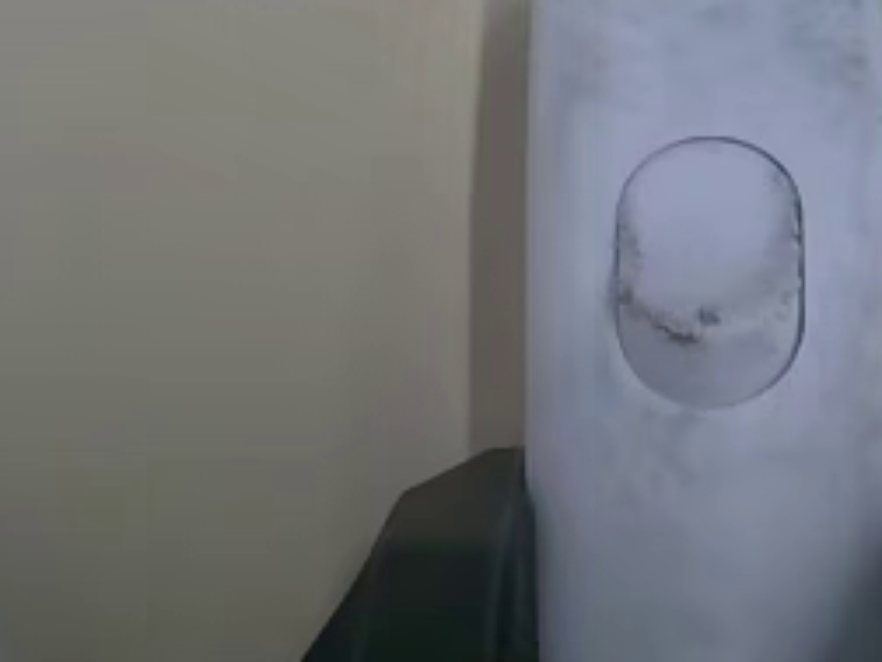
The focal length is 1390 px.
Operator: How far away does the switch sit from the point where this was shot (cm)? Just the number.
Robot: 8.6
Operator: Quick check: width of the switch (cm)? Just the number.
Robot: 1.2
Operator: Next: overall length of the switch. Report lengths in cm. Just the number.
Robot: 1.7
